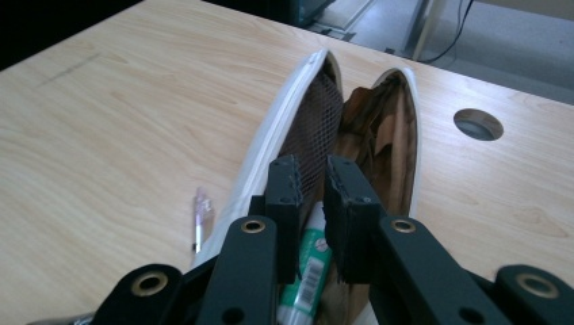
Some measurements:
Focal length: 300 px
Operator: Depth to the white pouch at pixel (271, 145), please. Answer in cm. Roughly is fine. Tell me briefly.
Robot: From the lens, the white pouch at pixel (271, 145) is about 15 centimetres away.
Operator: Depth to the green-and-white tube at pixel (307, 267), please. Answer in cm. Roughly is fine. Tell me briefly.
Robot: From the lens, the green-and-white tube at pixel (307, 267) is about 19 centimetres away.
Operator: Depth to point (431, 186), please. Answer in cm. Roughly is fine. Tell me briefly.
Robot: From the lens, point (431, 186) is about 27 centimetres away.
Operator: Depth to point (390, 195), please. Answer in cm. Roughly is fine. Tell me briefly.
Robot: From the lens, point (390, 195) is about 15 centimetres away.
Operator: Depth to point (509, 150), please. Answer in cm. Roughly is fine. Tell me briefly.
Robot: From the lens, point (509, 150) is about 29 centimetres away.
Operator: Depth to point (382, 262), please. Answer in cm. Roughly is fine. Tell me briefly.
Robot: From the lens, point (382, 262) is about 7 centimetres away.
